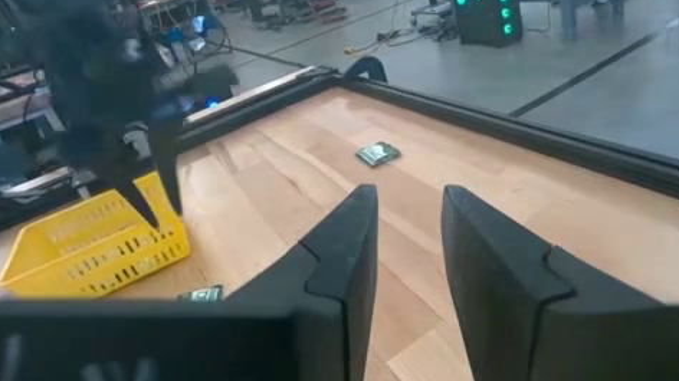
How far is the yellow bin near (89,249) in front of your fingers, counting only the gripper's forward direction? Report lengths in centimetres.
23.6 centimetres
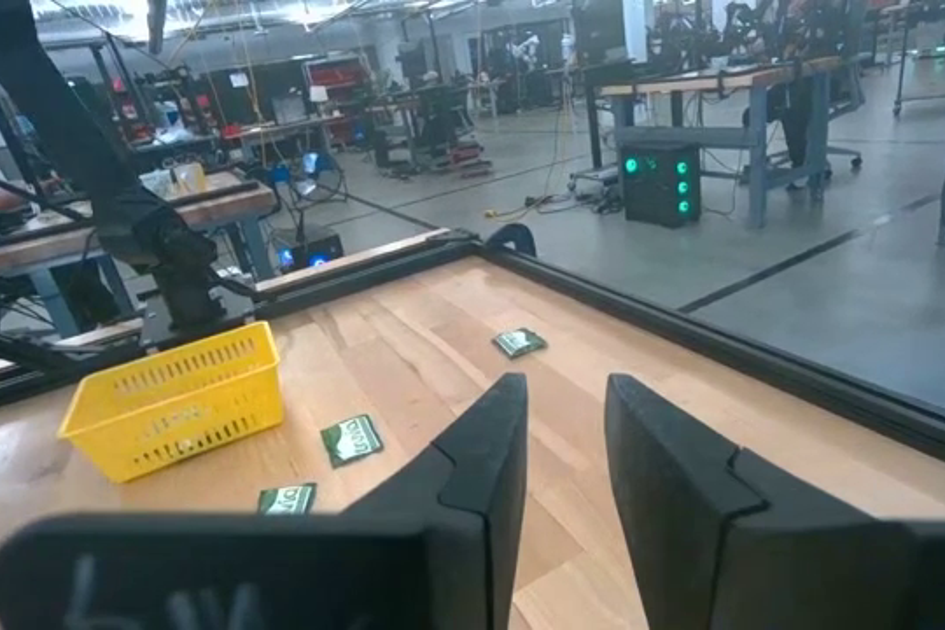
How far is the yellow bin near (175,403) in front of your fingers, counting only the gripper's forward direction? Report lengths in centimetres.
27.6 centimetres
